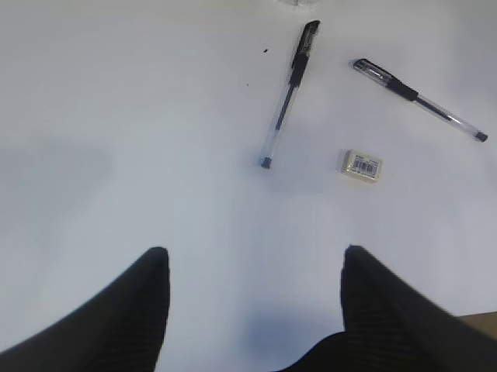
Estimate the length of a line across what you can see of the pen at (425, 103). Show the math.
True size: about 15.0 cm
Edge pixels: (356, 61), (485, 139)
Size in pixels = sqrt((485 - 356)^2 + (139 - 61)^2) = 151 px
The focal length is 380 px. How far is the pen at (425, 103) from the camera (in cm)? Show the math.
Depth = focal length * true size / size in pixels = 380 * 15.0 / 151 = 37.7 cm
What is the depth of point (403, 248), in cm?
35.4
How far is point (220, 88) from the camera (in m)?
0.347
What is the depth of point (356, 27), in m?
0.376
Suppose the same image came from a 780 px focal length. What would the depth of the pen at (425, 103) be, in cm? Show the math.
Depth = focal length * true size / size in pixels = 780 * 15.0 / 151 = 77.5 cm
